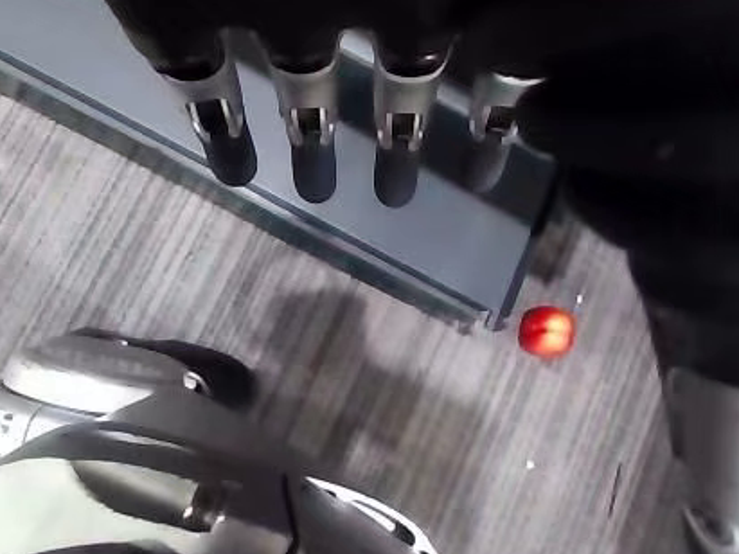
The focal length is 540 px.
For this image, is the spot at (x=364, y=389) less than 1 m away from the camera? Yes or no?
Yes.
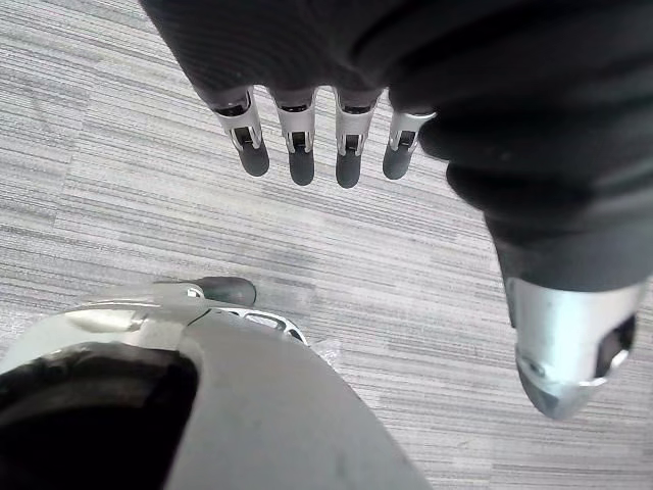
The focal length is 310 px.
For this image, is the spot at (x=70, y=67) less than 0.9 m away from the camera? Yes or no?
Yes.
